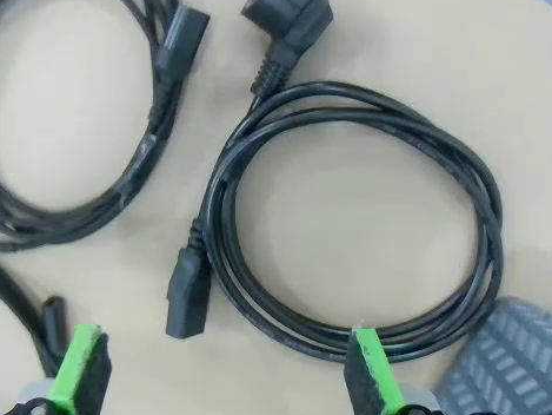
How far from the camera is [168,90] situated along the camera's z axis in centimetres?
19.2

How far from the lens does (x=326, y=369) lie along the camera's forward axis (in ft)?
0.78

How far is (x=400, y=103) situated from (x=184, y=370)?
0.638ft

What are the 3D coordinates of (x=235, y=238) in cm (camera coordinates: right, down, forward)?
(-2.0, 1.6, 21.6)

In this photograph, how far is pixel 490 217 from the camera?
0.683 ft

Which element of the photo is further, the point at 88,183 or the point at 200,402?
the point at 200,402

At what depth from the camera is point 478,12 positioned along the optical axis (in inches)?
7.84

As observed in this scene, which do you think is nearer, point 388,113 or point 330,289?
point 388,113

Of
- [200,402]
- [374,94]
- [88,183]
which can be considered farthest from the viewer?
[200,402]

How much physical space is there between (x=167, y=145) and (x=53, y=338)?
0.13 meters

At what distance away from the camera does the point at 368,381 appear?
4.19 inches

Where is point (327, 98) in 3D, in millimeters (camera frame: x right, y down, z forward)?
(25, -54, 207)

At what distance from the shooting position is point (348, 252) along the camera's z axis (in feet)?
0.74

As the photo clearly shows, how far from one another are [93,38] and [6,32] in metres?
0.06

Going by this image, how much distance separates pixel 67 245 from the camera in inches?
9.00

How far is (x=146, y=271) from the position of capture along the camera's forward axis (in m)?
0.23

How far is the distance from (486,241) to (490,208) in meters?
0.02
